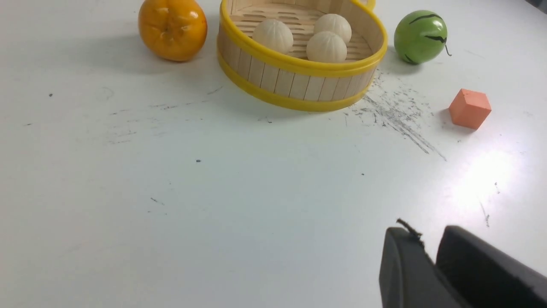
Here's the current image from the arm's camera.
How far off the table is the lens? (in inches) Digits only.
11.7
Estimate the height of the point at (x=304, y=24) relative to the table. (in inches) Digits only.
1.1
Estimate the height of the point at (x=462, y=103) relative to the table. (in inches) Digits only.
1.1
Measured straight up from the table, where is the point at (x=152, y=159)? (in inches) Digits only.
0.0
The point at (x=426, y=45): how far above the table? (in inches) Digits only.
1.8
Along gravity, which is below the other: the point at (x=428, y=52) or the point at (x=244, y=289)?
point at (x=244, y=289)
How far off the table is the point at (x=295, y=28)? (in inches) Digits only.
1.1
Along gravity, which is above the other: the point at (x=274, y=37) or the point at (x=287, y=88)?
point at (x=274, y=37)
